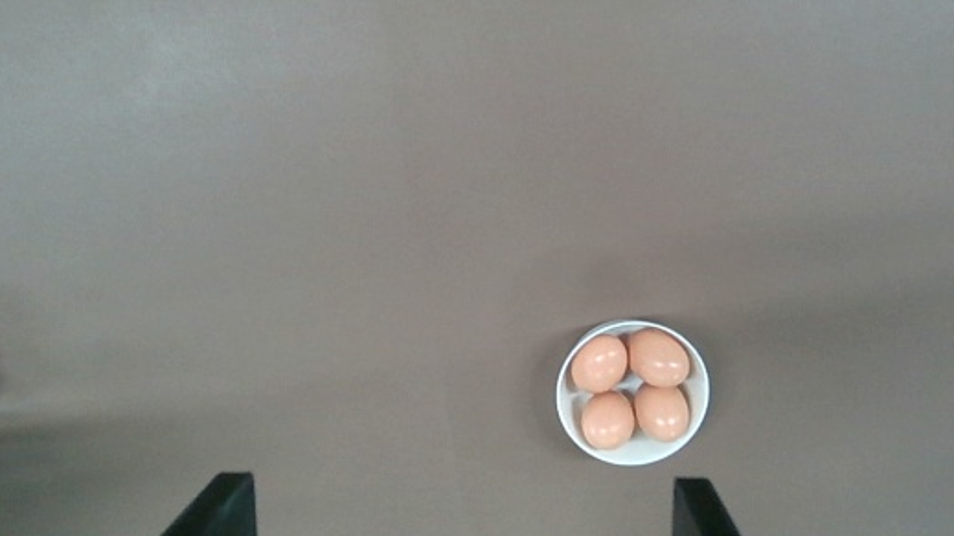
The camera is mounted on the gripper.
Q: Measured only along the gripper's pointing direction, how far away from the fingertips is the white bowl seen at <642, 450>? No need to be exact.
A: Roughly 381 millimetres
Q: Looking down the gripper's axis, how far ahead of the tips is the orange-brown egg seen at <609, 419>? No need to be exact.
A: Roughly 370 millimetres
Q: For the orange-brown egg seen at <609, 419>, what's the left/right correction for the gripper? No need to be exact.
A: Right 85 millimetres
Q: How much left-right adjustment before the fingers are lined up with the white bowl? No need to be exact.
A: Right 113 millimetres
